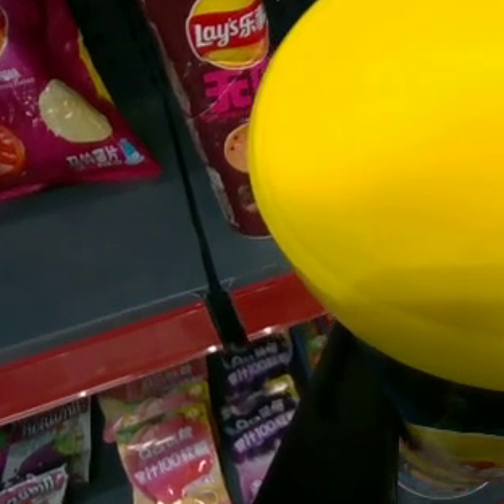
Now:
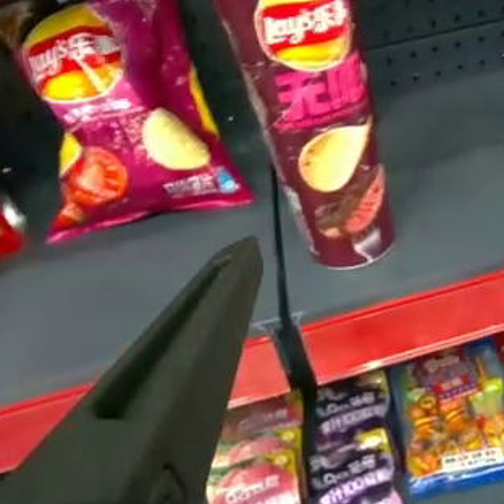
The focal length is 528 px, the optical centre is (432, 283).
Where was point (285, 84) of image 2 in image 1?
[211, 81]
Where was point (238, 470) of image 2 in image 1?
[148, 427]
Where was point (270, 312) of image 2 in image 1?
[199, 280]
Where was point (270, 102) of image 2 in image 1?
[197, 96]
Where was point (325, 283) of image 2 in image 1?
[248, 251]
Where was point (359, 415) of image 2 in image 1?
[264, 365]
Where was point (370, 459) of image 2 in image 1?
[279, 403]
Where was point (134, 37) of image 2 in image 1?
[17, 3]
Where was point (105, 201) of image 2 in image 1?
[1, 174]
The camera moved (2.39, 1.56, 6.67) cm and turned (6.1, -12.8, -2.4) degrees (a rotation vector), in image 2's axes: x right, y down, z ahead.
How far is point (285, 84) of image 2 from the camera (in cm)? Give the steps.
In image 1: (211, 81)
Lens distortion: small
Without the rotation = (211, 81) rotated by (-6.1, 12.8, 2.4) degrees = (351, 148)
Disparity in x = 351 - 285 = 66 px
Pixels from centre = 351 - 432 = -81 px
Depth = (focal length * move right - pixels from centre * move ahead) / disparity = (528 * 2.39 - (-81) * 6.67) / 66 = (1261.92 - (-540.27)) / 66 = 1802.19 / 66 = 27.3 cm
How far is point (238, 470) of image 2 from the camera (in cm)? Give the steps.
In image 1: (148, 427)
Lens distortion: small
Without the rotation = (148, 427) rotated by (-6.1, 12.8, 2.4) degrees = (273, 464)
Disparity in x = 273 - 238 = 35 px
Pixels from centre = 273 - 432 = -159 px
Depth = (focal length * move right - pixels from centre * move ahead) / disparity = (528 * 2.39 - (-159) * 6.67) / 35 = (1261.92 - (-1060.53)) / 35 = 2322.45 / 35 = 66.4 cm
